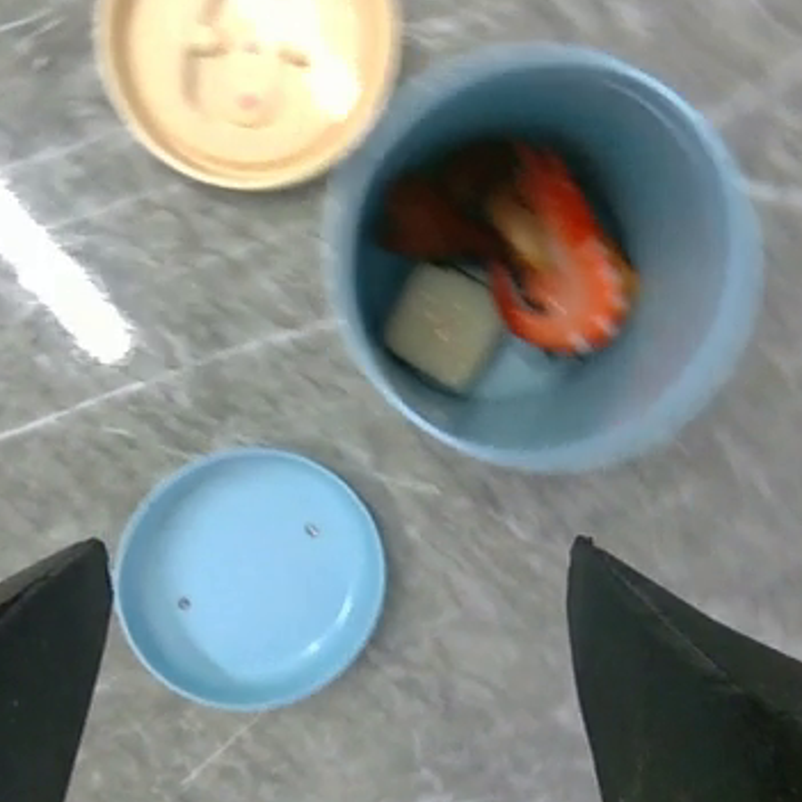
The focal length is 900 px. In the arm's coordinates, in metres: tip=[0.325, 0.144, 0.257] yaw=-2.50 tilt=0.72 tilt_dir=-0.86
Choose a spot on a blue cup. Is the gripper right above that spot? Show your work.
Blue cup: pixel (723, 298)
Where the gripper would land: (391, 405)
Gap right in the picture ≈ 0.092 m
Gap up in the picture ≈ 0.044 m
Picture right, in the arm's axes = (cos(yaw), sin(yaw)) = (cos(-2.50), sin(-2.50)) = (-0.801, -0.598)
Picture up, in the arm's axes = (-sin(yaw), cos(yaw)) = (0.598, -0.801)
Move = gap right × picture right + gap up × picture up = 0.092 × (-0.801, -0.598) + 0.044 × (0.598, -0.801) = (-0.047, -0.090) m
New position = tip + move = (0.325, 0.144) + (-0.047, -0.090) = (0.278, 0.054) m
Length of the move = √((-0.047)² + (-0.090)²) = 0.102 m
Lined up (within 0.02 m)? 0.102 ≥ 0.02, so no
